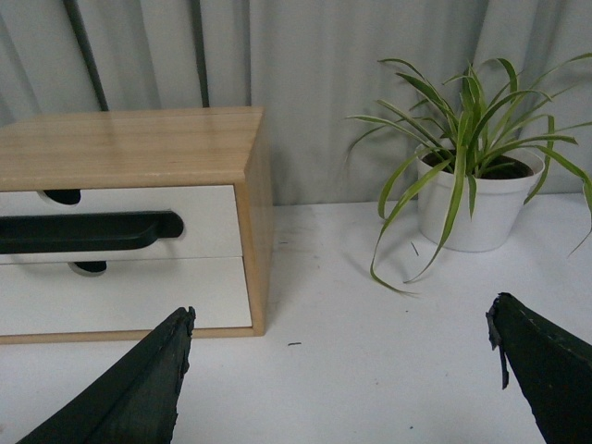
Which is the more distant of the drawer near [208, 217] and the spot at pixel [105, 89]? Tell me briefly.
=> Farther: the spot at pixel [105, 89]
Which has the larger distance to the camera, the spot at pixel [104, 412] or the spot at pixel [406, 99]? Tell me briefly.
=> The spot at pixel [406, 99].
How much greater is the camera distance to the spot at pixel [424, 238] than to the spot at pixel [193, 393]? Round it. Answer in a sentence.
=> The spot at pixel [424, 238] is farther by 0.24 meters.
